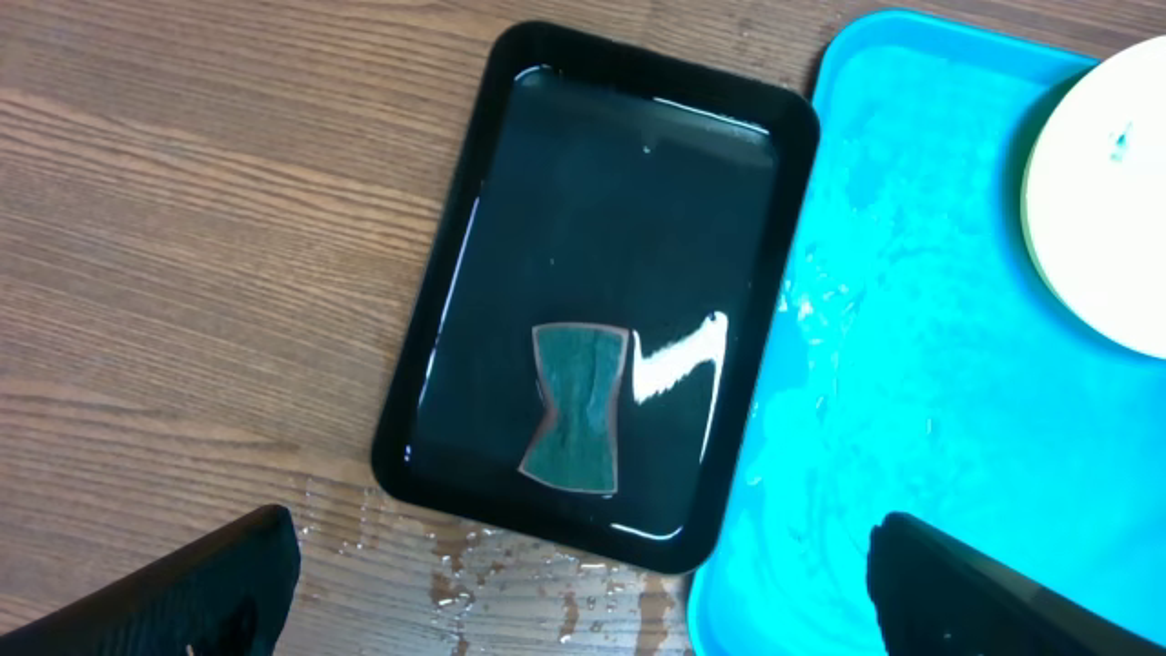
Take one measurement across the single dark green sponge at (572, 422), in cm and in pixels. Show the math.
Actual size ≈ 9.1 cm
Edge pixels: (567, 491), (580, 322)
Size in pixels = √((580 - 567)² + (491 - 322)²) = 169 px
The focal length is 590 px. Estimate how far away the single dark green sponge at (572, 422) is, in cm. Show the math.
Depth = focal length × actual size / size in pixels = 590 × 9.1 / 169 = 31.8 cm
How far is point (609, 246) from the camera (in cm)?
35.1
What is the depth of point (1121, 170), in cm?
34.7
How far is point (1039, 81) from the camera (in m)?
0.36
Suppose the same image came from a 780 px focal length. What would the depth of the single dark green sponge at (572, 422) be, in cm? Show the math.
Depth = focal length × actual size / size in pixels = 780 × 9.1 / 169 = 42.0 cm
